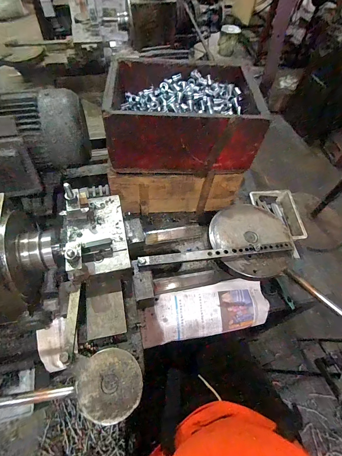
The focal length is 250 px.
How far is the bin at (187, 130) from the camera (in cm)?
62.3
